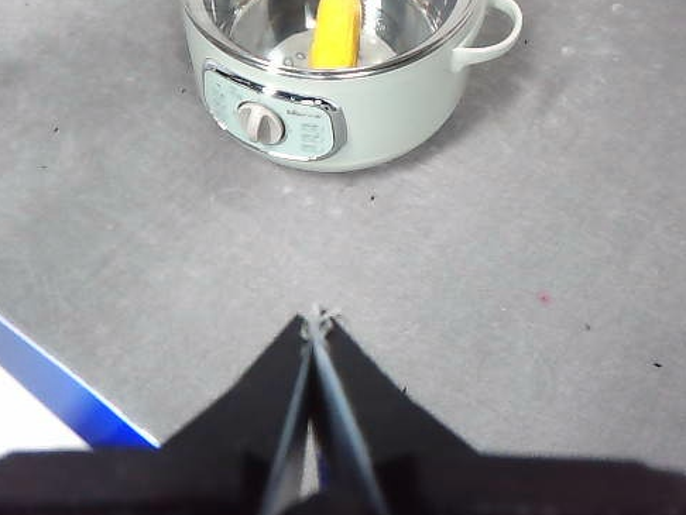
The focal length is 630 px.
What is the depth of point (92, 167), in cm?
56.5
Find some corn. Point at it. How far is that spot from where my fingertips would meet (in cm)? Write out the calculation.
Where the fingertips would meet: pixel (318, 329), depth: about 13.4 cm
Corn: pixel (339, 21), depth: about 55.0 cm
Forward = object depth - fingertip depth = 55.0 - 13.4 = 41.6 cm
Right of the fingertips: about 1.8 cm
Down from the fingertips: about -18.6 cm
Distance = sqrt(forward^2 + right^2 + down^2) = sqrt(41.6^2 + 1.8^2 + (-18.6)^2) = 45.6 cm
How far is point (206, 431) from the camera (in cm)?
8.3
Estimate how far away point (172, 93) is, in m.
0.606
